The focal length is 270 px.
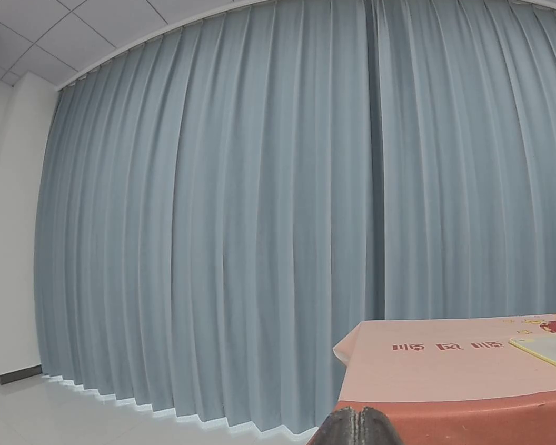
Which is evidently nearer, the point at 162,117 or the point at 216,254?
the point at 216,254

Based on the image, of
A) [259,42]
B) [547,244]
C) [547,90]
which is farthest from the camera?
[259,42]

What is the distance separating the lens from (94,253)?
185.4 cm

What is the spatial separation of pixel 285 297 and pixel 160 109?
1.571m

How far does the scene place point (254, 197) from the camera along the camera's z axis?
150.9 cm

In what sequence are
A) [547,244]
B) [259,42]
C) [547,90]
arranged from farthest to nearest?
1. [259,42]
2. [547,90]
3. [547,244]

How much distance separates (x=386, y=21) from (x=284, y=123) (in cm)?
96.0

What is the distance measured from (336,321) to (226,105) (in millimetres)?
1437

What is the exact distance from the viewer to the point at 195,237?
1.587 m

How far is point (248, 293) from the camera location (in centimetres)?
142.3

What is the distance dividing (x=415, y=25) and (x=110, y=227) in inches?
92.57

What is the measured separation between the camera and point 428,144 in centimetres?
125.1

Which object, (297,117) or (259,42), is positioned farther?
(259,42)

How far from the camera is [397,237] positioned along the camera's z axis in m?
1.206

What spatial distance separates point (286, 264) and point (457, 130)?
1.129 m

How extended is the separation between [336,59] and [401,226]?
109.3 cm

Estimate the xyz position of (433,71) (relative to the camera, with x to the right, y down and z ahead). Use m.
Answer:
(0.830, -0.912, 1.341)

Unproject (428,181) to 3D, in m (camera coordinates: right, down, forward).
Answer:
(0.714, -0.221, 1.209)

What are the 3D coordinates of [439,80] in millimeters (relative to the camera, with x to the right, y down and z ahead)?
(850, -845, 1314)

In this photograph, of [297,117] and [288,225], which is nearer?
[288,225]

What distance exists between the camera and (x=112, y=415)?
1373 millimetres

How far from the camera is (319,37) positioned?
1636mm

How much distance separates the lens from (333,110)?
4.829 ft
